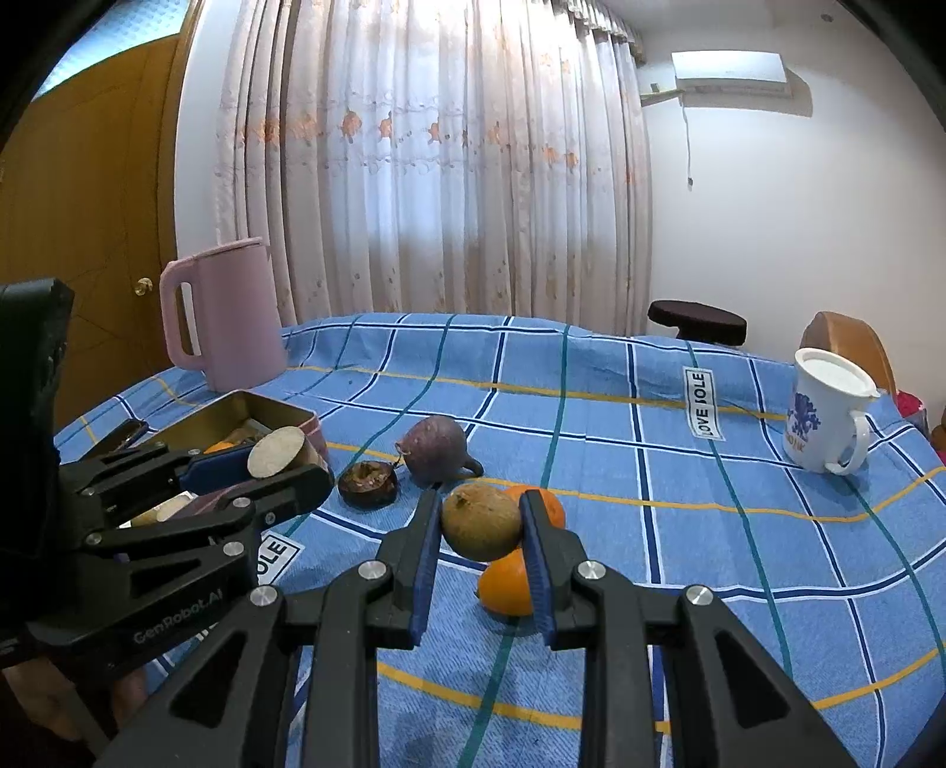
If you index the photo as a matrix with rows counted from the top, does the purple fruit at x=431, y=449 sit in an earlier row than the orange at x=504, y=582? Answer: yes
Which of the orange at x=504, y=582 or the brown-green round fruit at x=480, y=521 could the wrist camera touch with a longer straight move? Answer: the orange
